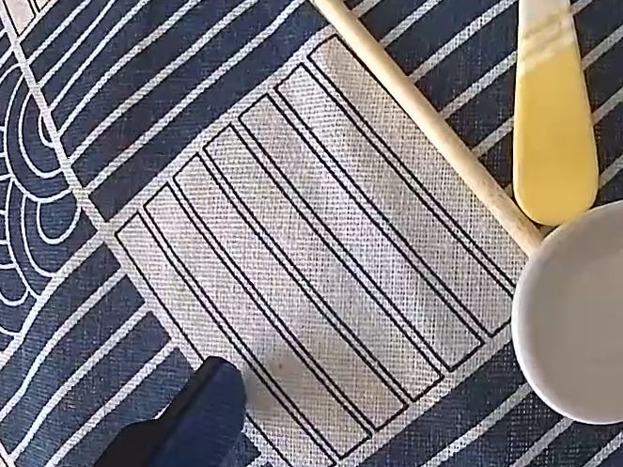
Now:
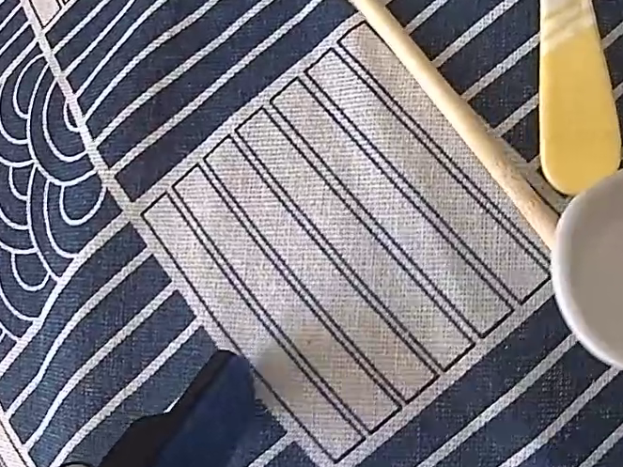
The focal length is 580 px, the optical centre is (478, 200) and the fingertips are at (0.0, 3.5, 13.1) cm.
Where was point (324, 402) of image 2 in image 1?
[296, 426]
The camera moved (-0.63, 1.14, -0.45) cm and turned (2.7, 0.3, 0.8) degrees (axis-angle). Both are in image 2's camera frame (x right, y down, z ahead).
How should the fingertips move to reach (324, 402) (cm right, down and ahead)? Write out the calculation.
In image 1: (296, 426)
Lens distortion: too large to triangulate
Estimated depth ≈ 11.3 cm
Right of the camera ≈ -3.2 cm
Down from the camera ≈ 4.2 cm
From the fingertips = (right, down, depth) − fingertips = (-3.2, 4.2, 11.3) − (0.0, 3.5, 13.1) = (-3.2, 0.7, -1.8) cm
Between the fingers? maybe
